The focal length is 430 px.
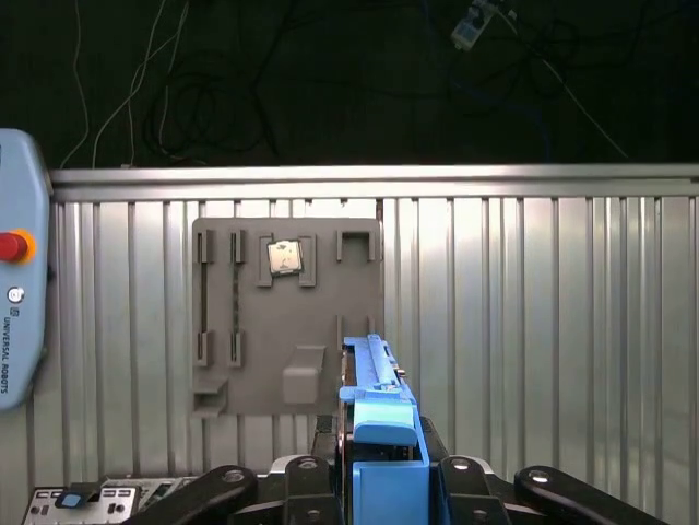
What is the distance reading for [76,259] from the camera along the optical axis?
483mm

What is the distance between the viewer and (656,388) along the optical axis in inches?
19.47

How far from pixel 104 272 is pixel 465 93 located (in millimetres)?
1191

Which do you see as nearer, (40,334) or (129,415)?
(40,334)

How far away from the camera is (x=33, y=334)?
449 mm

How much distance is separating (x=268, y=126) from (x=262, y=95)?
9.6 cm

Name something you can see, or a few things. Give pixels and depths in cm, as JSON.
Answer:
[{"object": "disk", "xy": [380, 410], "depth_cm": 12.5}, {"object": "grey fixture plate", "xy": [287, 316], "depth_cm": 47.7}]

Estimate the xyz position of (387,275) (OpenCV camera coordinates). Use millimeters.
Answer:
(42, 8, 489)

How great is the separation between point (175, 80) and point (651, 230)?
1327mm

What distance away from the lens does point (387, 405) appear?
0.13 meters

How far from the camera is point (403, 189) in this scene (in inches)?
19.22

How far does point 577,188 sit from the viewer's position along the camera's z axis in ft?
1.60

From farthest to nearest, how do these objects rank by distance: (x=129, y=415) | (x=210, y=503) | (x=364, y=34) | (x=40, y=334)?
(x=364, y=34), (x=129, y=415), (x=40, y=334), (x=210, y=503)

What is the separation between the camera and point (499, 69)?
1.33 metres

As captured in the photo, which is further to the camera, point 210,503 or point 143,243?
point 143,243

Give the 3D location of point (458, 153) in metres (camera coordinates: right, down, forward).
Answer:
(0.336, -0.355, 1.336)

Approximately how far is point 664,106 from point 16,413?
1.74m

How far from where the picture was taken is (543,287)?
49.2 centimetres
